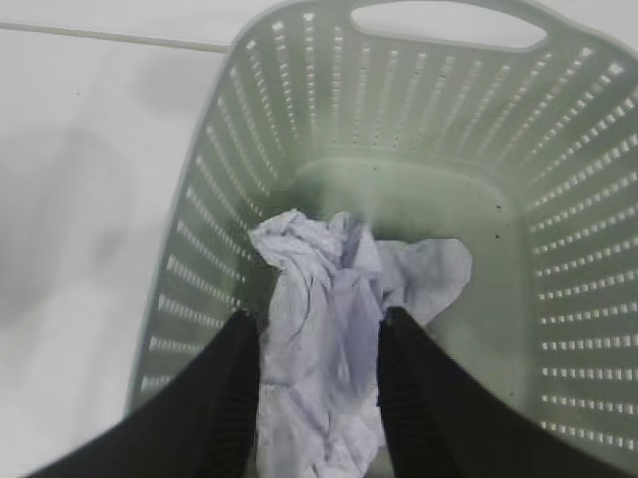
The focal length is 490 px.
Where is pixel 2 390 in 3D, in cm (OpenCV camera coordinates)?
(-13.6, 7.3, 21.1)

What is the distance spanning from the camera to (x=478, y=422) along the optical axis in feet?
0.235

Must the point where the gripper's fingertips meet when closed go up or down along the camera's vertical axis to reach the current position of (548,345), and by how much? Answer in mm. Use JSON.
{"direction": "down", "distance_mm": 27}

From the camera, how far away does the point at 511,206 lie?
0.232 metres

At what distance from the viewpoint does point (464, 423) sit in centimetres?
7.1

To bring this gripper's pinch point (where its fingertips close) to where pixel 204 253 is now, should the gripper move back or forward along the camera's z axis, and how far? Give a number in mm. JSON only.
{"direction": "forward", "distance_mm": 43}

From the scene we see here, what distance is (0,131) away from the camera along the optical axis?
0.247m

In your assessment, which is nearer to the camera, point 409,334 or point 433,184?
point 409,334

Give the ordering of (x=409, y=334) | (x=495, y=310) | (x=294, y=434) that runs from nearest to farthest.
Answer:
(x=409, y=334) < (x=294, y=434) < (x=495, y=310)

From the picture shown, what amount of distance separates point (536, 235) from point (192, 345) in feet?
0.508

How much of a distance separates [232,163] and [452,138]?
0.104 metres

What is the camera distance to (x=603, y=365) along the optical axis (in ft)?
0.582

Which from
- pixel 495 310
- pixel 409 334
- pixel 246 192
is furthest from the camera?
pixel 495 310

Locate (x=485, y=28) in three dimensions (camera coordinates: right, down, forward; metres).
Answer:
(0.089, -0.104, 0.266)

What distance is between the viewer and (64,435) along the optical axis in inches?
8.09

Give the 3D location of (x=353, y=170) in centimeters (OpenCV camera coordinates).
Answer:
(1.6, -2.4, 23.9)

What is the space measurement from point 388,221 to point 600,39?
11.1 centimetres

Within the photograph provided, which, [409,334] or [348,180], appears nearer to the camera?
[409,334]

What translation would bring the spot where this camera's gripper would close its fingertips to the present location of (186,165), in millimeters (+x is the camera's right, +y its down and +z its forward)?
(-37, -41, 18)

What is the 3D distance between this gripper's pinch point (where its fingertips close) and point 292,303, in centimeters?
5.7

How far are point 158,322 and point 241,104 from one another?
0.250 ft

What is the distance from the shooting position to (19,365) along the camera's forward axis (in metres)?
0.214

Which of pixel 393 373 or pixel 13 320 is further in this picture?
pixel 13 320

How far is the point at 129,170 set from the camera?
0.241 metres

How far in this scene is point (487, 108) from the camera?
0.200 meters

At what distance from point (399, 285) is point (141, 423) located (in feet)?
0.458

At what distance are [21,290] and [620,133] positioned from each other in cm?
25.2
